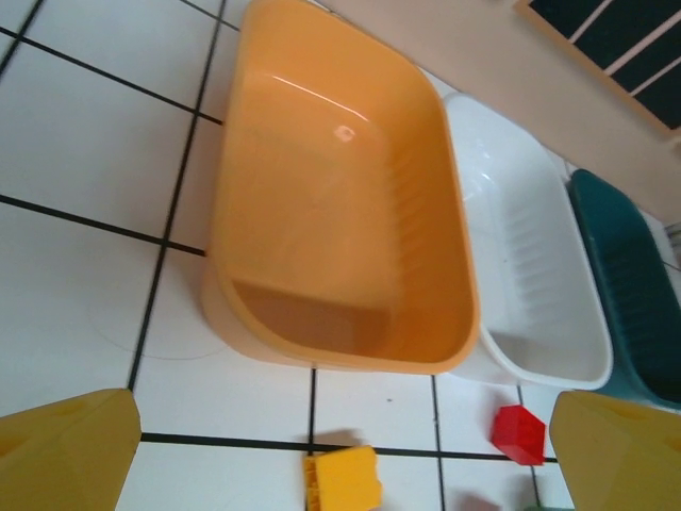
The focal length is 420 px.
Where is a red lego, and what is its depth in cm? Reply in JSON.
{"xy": [518, 433], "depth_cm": 30.1}
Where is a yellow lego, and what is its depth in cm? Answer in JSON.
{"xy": [343, 479], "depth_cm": 22.3}
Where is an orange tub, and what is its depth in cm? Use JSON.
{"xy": [341, 213], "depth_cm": 31.2}
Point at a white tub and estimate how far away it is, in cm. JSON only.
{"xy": [532, 277], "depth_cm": 40.6}
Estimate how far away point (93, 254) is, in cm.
21.2
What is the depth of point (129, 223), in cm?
22.8
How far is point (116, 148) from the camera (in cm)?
24.0
